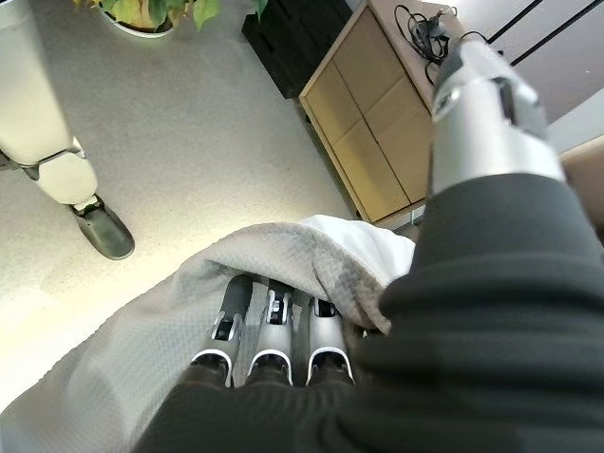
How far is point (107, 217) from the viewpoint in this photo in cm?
55.6

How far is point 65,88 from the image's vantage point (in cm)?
65.2

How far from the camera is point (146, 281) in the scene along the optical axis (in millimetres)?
579

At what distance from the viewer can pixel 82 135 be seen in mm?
632
